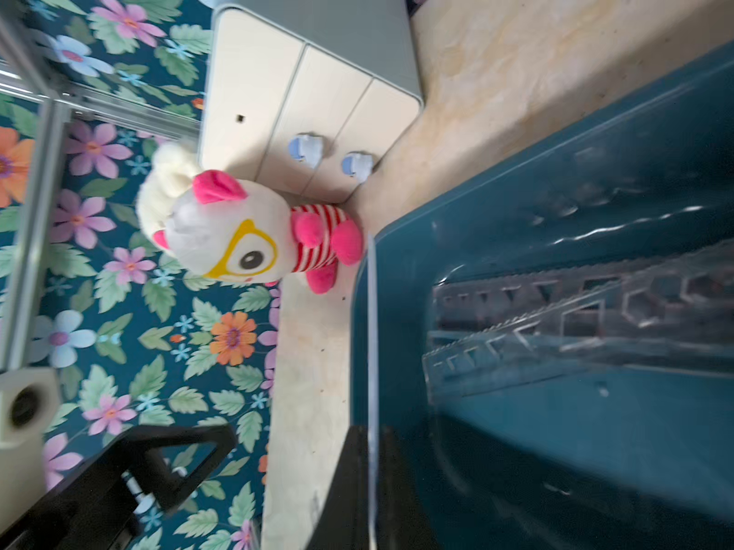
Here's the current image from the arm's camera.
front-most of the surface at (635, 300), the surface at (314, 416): surface at (635, 300)
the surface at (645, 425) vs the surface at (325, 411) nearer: surface at (645, 425)
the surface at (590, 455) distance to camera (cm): 13.7
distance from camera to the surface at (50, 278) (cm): 51.1
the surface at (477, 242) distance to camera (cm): 17.4
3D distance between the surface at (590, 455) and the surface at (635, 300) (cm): 6.7
